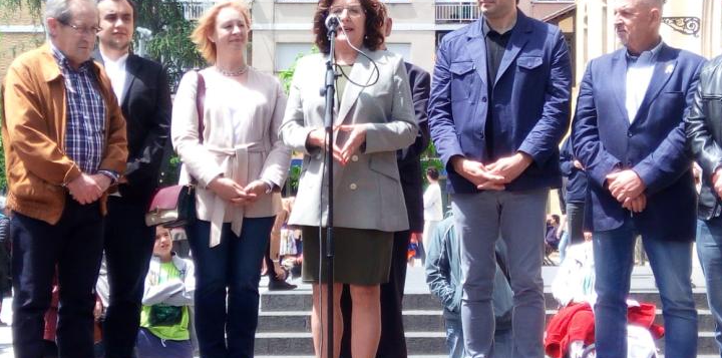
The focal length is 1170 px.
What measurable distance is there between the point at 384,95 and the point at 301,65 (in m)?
0.48

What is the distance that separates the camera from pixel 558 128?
19.4ft

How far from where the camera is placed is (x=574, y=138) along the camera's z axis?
630cm

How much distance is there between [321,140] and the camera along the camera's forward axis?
565 centimetres

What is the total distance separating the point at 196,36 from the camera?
647cm

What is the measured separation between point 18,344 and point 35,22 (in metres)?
28.2

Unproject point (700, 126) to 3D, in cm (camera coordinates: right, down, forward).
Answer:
(168, -26, 577)

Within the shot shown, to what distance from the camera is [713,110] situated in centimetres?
574

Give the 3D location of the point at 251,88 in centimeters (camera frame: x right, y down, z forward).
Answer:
(-60, -50, 640)

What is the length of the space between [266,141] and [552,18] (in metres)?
40.7

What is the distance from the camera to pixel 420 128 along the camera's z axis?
6579mm

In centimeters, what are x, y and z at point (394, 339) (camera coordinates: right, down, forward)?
(18, 88, 642)

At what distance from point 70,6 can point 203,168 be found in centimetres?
107

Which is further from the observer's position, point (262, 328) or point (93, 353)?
point (262, 328)

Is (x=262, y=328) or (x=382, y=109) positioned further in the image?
(x=262, y=328)

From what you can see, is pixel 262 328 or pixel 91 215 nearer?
pixel 91 215

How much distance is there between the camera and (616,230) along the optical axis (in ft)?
19.7

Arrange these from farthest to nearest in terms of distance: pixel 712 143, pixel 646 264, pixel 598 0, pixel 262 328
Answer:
pixel 598 0 > pixel 646 264 > pixel 262 328 > pixel 712 143

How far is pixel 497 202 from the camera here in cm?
598

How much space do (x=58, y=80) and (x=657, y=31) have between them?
3108 millimetres

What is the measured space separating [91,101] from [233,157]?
31.7 inches

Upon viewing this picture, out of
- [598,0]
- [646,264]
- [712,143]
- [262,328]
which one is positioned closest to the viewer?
[712,143]

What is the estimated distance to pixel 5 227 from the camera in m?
12.4
